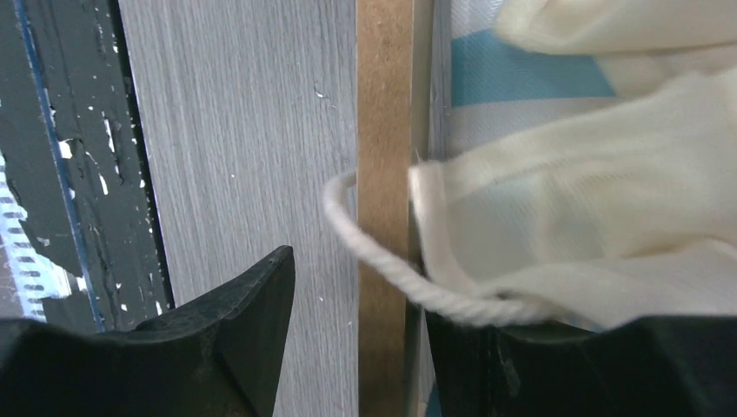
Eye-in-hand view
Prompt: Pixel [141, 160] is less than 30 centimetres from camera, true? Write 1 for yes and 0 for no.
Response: 1

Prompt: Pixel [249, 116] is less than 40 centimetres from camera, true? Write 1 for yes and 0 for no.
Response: 1

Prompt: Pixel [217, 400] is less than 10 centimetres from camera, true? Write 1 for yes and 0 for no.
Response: 1

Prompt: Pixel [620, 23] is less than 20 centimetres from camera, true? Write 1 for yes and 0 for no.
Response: 1

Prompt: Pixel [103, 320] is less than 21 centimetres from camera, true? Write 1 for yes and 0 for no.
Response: 0

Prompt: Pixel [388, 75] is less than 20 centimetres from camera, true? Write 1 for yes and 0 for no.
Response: 1

